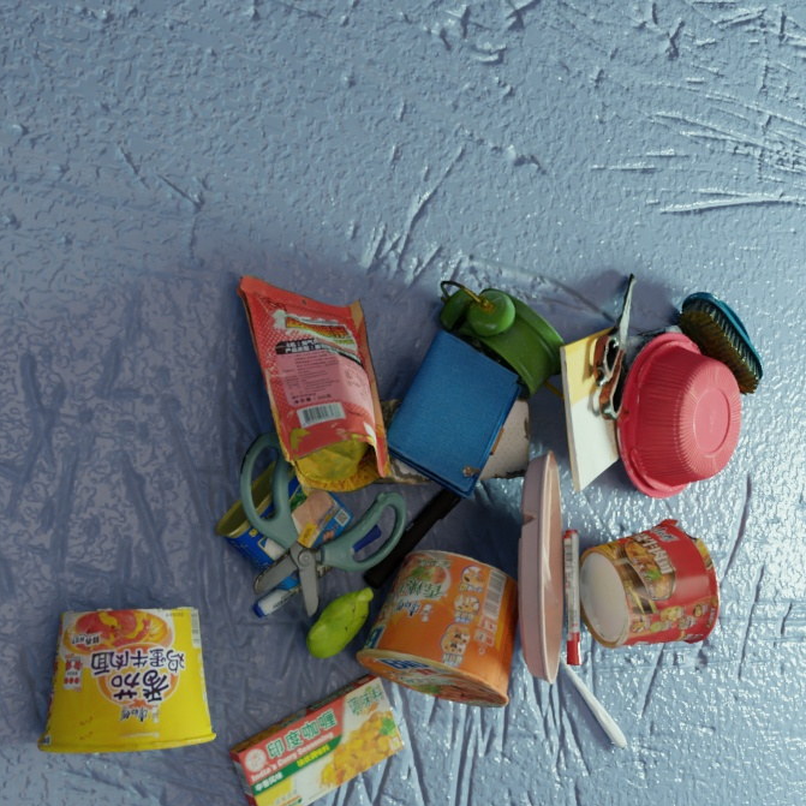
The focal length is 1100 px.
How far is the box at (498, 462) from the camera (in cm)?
111.0
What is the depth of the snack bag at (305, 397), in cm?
99.1
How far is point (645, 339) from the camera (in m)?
1.259
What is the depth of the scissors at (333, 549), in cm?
99.1
